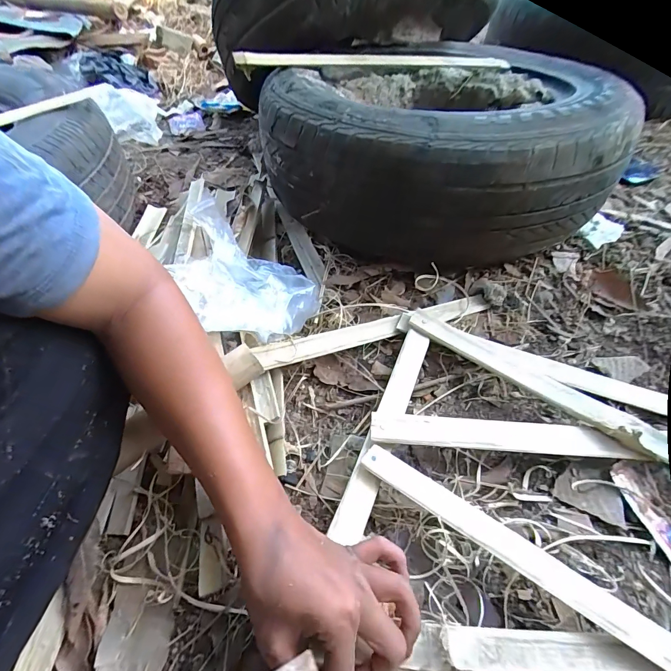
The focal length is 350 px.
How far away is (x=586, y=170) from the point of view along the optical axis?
1.387ft

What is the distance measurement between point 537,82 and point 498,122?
14.27 inches

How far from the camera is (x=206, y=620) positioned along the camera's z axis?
29.3 centimetres

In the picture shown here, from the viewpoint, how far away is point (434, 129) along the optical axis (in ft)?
1.33

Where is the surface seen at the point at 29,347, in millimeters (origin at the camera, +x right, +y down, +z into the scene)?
(-210, 8, 240)

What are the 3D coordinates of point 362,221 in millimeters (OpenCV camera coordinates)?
(37, -160, 489)

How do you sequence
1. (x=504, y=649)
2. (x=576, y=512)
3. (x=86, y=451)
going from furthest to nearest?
1. (x=576, y=512)
2. (x=86, y=451)
3. (x=504, y=649)

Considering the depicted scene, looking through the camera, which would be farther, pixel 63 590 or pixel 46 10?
pixel 46 10

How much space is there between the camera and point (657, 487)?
13.68 inches

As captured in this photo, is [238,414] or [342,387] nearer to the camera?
[238,414]

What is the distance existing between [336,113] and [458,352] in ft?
1.08

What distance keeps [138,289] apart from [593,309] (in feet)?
1.87

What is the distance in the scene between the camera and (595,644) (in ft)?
0.84

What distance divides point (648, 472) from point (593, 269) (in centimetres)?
32.1

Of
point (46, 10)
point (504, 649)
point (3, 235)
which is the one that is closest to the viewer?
point (3, 235)

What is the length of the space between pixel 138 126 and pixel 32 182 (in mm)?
883

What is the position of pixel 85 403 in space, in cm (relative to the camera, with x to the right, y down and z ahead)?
(-19.2, 5.2, 26.9)

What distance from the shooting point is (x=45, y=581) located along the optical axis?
0.26m

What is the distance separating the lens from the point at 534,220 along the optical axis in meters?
0.45

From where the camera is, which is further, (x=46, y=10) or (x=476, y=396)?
(x=46, y=10)

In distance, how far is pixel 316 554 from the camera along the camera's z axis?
0.25 metres

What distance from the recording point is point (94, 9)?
1245mm

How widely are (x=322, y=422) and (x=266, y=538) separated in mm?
166
